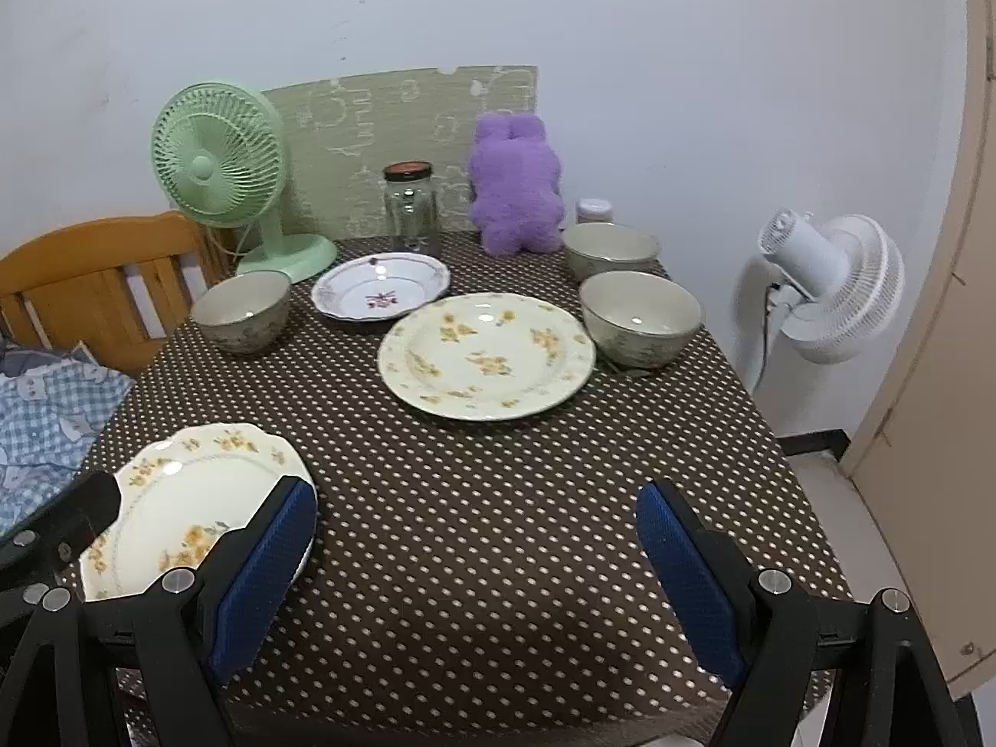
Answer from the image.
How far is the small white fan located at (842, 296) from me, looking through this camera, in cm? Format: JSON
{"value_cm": 58.8}
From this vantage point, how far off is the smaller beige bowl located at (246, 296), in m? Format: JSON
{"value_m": 0.531}
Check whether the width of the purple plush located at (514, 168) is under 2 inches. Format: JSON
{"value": false}
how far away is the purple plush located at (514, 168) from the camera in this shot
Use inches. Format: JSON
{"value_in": 25.0}
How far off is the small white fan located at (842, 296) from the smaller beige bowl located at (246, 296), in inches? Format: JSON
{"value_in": 34.6}
